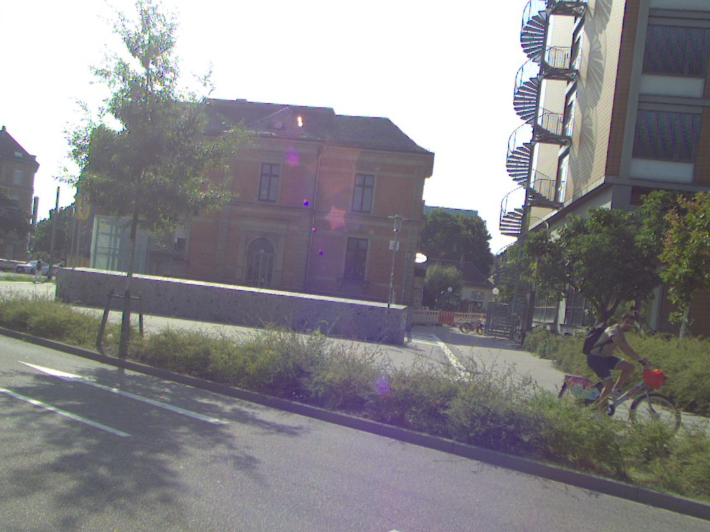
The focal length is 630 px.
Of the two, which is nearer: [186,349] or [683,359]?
[186,349]

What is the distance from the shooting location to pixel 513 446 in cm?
756

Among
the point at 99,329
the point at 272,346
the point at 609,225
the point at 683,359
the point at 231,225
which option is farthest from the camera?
the point at 231,225

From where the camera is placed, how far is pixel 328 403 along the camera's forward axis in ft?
29.5

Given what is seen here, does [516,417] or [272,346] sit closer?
[516,417]

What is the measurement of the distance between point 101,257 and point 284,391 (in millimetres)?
27198

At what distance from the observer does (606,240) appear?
963 inches

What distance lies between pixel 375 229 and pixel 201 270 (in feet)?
39.3

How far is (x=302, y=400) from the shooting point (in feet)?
30.0

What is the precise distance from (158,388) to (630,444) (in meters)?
6.39

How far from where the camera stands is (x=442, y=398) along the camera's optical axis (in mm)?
8395

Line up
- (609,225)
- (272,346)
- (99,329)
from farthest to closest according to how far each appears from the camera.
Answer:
(609,225), (99,329), (272,346)

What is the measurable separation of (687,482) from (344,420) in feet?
13.1

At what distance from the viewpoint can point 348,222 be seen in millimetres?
41232

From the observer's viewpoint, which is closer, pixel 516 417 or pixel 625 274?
pixel 516 417

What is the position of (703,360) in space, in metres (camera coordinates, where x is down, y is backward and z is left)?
(1.88, -13.03, -7.17)

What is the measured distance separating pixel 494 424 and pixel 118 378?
5.89 meters

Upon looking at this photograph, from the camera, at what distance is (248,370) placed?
9633 mm

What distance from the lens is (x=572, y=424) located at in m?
7.11

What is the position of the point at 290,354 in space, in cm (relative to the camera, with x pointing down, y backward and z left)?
(140, -1010, 106)

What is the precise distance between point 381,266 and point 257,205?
29.5ft

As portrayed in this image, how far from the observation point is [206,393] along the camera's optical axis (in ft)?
30.6

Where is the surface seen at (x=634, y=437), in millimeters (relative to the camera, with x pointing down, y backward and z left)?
(2029, -7691, -3434)
